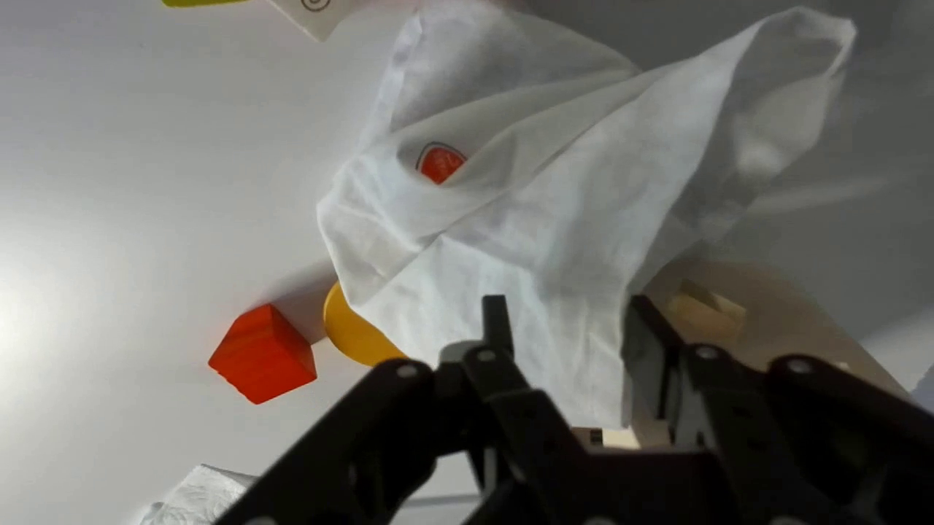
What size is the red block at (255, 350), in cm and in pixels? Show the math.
True size ≈ 4.9 cm
Opposite edges: (231, 326), (293, 388)
Apparent size = √((293 − 231)² + (388 − 326)²) = 88 px
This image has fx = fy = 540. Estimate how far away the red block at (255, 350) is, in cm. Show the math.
Depth = focal length × true size / apparent size = 540 × 4.9 / 88 = 30.1 cm
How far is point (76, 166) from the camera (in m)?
0.244
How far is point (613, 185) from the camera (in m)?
0.171
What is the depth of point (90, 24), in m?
0.212
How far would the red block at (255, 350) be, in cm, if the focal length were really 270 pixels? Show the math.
Depth = focal length × true size / apparent size = 270 × 4.9 / 88 = 15.0 cm
